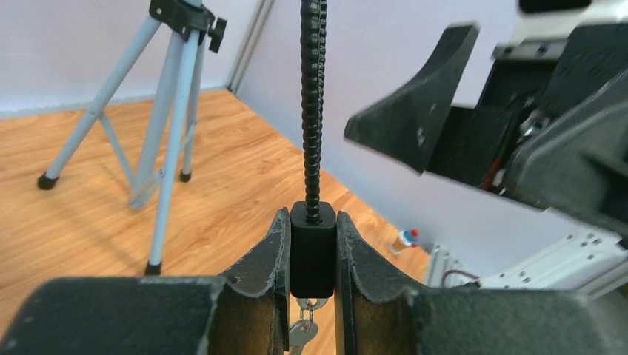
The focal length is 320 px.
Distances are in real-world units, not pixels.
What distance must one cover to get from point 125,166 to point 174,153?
135mm

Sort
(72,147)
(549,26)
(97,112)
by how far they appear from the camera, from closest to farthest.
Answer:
(549,26)
(97,112)
(72,147)

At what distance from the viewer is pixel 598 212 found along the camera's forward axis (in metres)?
0.126

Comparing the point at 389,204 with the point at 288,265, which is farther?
the point at 389,204

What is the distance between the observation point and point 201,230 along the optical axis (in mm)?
516

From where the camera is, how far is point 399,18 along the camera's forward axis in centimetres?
70.5

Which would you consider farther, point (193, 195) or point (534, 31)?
point (193, 195)

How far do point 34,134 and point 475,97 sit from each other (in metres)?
0.810

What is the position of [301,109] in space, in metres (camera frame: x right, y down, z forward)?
(-0.052, -0.197, 0.892)

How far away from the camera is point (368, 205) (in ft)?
2.941

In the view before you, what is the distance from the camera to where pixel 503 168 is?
18.1 centimetres

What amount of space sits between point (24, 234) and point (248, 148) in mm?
433

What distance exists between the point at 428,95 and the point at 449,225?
697mm

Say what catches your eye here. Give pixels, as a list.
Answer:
- cable lock [312, 251]

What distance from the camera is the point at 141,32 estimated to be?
0.323 m

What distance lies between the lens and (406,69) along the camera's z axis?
73.4cm

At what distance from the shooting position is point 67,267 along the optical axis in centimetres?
38.0

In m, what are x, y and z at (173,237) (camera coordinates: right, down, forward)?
(-0.220, 0.085, 0.481)
